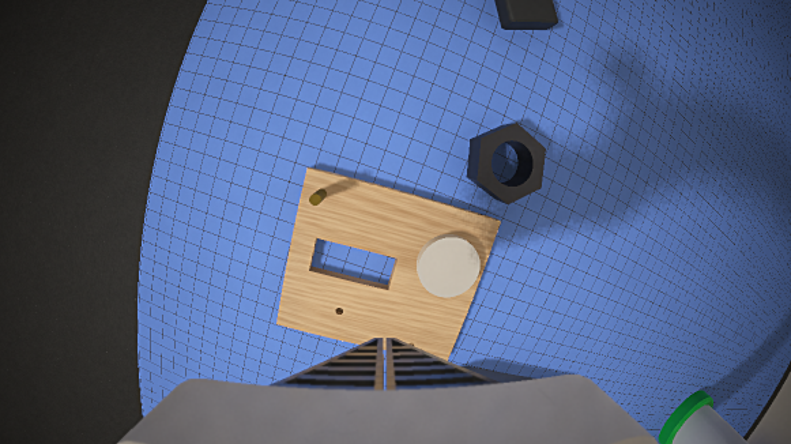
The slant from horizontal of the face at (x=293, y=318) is 0 degrees.
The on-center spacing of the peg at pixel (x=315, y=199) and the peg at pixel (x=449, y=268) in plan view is 8 centimeters.
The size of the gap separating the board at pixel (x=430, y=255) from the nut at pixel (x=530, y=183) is 1 centimeter.
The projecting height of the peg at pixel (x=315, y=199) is 2 centimeters.
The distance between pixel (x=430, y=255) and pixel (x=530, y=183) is 7 centimeters.
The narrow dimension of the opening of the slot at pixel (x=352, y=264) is 2 centimeters.
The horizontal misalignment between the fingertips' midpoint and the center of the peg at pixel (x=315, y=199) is 6 centimeters.
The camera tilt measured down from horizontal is 77 degrees.
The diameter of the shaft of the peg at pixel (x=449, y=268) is 4 centimeters.
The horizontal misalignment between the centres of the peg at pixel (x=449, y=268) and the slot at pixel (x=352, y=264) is 5 centimeters.
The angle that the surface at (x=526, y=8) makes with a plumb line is 90 degrees.
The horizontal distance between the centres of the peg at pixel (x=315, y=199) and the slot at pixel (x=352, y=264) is 4 centimeters.
